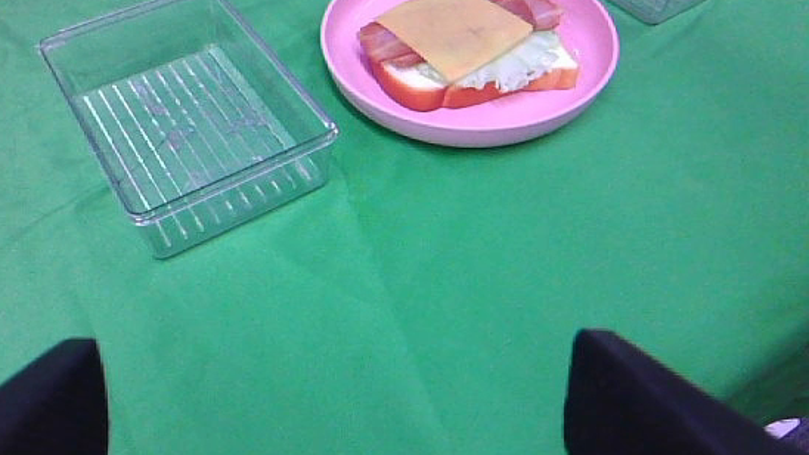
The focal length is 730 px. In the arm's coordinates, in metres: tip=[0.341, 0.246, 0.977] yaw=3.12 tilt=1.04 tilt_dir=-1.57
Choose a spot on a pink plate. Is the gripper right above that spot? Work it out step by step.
Pink plate: at (521, 115)
Where the gripper would land: below the picture
Offset right in the picture ~ 0.126 m
Offset up in the picture ~ 0.305 m
Picture right, in the arm's axes = (cos(yaw), sin(yaw)) = (cos(3.12), sin(3.12)) = (-1.000, 0.022)
Picture up, in the arm's axes = (-sin(yaw), cos(yaw)) = (-0.022, -1.000)
Move = offset right * picture right + offset up * picture up = 0.126 * (-1.000, 0.022) + 0.305 * (-0.022, -1.000) = (-0.133, -0.302) m
New position = tip + move = (0.341, 0.246) + (-0.133, -0.302) = (0.208, -0.056) m
Length of the move = sqrt((-0.133)**2 + (-0.302)**2) = 0.330 m
Lined up (within 0.02 m)? 0.330 >= 0.02, so no
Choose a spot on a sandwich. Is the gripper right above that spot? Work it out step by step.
Sandwich: at (459, 45)
Where the gripper would land: below the picture
Offset right in the picture ~ 0.085 m
Offset up in the picture ~ 0.350 m
Picture right, in the arm's axes = (cos(yaw), sin(yaw)) = (cos(3.12), sin(3.12)) = (-1.000, 0.022)
Picture up, in the arm's axes = (-sin(yaw), cos(yaw)) = (-0.022, -1.000)
Move = offset right * picture right + offset up * picture up = 0.085 * (-1.000, 0.022) + 0.350 * (-0.022, -1.000) = (-0.093, -0.348) m
New position = tip + move = (0.341, 0.246) + (-0.093, -0.348) = (0.248, -0.102) m
Length of the move = sqrt((-0.093)**2 + (-0.348)**2) = 0.360 m
Lined up (within 0.02 m)? 0.360 >= 0.02, so no
